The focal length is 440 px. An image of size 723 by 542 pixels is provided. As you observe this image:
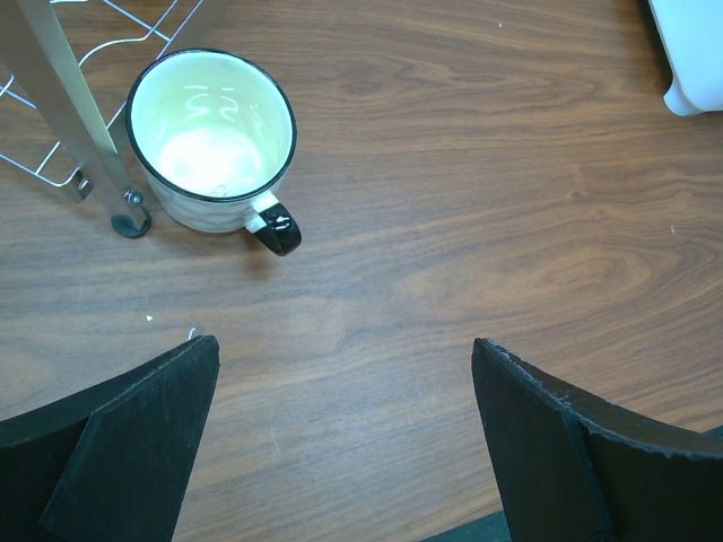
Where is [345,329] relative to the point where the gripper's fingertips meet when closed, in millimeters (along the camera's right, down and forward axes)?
(-10, 17, 185)

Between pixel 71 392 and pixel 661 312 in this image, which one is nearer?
pixel 71 392

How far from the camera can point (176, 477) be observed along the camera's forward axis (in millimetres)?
115

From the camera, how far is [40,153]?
11.22 inches

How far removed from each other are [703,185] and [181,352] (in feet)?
1.92

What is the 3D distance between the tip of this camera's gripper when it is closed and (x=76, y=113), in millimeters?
126

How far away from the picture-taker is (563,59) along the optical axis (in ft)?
1.49

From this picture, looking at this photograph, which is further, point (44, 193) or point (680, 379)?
point (680, 379)

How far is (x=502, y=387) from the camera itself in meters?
0.12

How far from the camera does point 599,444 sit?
0.229 ft

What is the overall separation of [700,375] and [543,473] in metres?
0.47

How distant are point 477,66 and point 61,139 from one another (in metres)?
0.36

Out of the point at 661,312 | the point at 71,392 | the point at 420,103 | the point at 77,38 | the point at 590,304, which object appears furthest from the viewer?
the point at 661,312

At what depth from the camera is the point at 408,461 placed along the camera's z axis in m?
0.33

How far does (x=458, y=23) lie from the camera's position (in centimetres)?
41.6

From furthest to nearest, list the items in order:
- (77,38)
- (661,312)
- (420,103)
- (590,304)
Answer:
(661,312), (590,304), (420,103), (77,38)

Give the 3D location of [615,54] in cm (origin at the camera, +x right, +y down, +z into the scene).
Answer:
(27.2, -24.3, 48.1)

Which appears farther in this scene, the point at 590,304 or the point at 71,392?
the point at 590,304

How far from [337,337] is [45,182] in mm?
220

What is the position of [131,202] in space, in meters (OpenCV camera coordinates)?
(-0.129, -0.039, 0.237)

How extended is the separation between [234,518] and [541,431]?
0.27 meters

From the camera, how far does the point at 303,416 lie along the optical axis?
0.31 meters

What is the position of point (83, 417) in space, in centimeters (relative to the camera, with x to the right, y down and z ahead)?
(-5.2, 2.6, 8.0)

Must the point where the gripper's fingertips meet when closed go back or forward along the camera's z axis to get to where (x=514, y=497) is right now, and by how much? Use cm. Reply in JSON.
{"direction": "back", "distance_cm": 4.1}

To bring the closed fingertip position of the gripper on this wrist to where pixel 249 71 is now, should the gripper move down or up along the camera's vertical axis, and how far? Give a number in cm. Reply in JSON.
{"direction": "up", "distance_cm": 14.0}

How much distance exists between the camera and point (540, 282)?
15.69 inches

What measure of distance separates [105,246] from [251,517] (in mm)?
205
